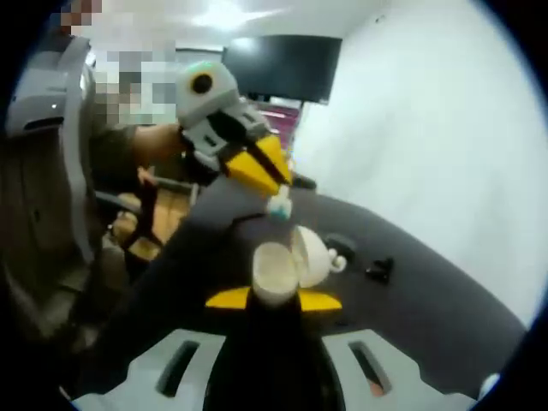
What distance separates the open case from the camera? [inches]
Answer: 4.9 inches
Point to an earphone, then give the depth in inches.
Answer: (x=279, y=205), 5.4 inches
